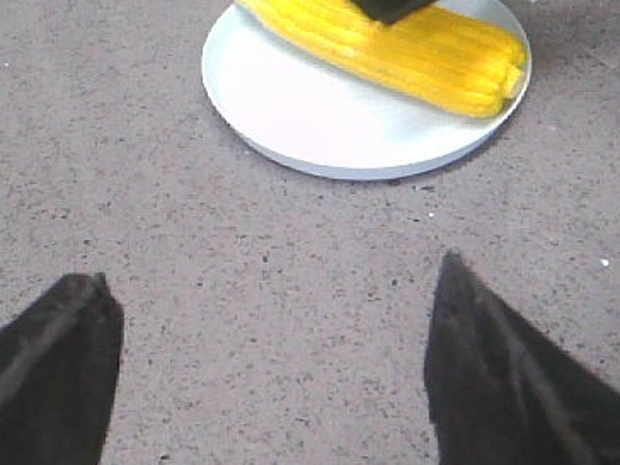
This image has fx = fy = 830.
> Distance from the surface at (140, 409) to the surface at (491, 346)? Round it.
0.27 m or so.
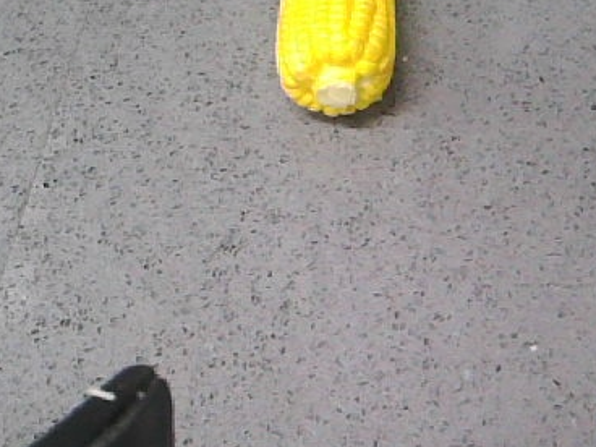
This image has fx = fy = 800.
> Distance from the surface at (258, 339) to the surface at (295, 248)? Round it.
0.04 m or so.
